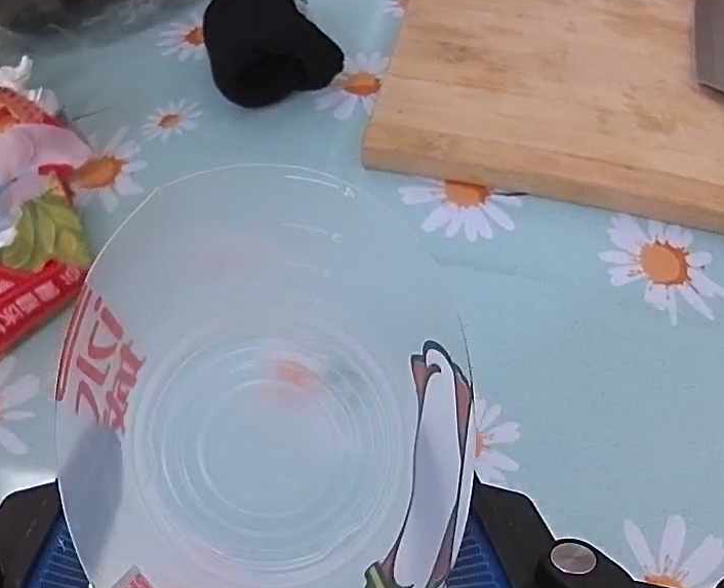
At what distance from the camera does pixel (x=455, y=153) appear? Tell me briefly.
30.1 cm, roughly.
Judge whether pixel (x=205, y=189) lies more than 5 cm away from the camera.
Yes.
Determine whether pixel (x=607, y=347) is located at a distance greater than 40 cm from the camera.
No.
